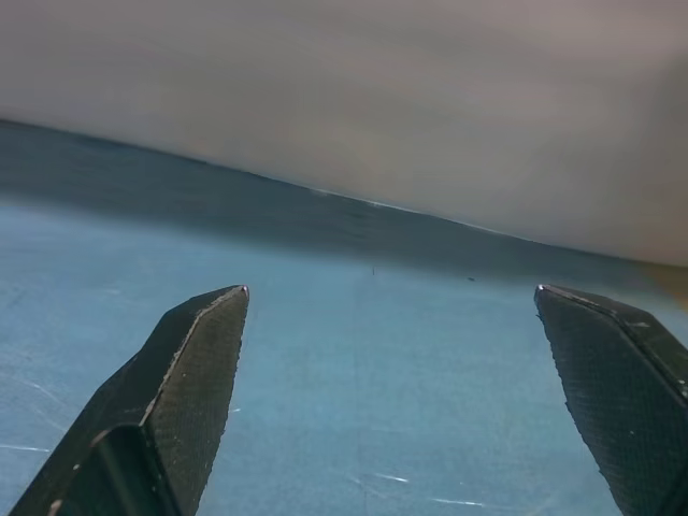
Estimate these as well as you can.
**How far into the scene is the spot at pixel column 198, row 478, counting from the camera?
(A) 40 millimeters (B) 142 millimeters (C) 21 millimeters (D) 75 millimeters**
(D) 75 millimeters

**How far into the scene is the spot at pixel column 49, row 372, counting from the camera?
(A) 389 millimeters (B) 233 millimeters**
(B) 233 millimeters

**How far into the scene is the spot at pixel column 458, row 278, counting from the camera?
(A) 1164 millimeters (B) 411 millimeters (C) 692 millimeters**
(B) 411 millimeters

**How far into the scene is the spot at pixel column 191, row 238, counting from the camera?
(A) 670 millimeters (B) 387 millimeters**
(B) 387 millimeters

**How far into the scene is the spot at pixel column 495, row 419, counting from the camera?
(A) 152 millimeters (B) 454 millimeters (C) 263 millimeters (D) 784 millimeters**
(C) 263 millimeters

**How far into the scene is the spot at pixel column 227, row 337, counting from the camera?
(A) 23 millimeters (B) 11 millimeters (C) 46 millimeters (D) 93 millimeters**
(D) 93 millimeters

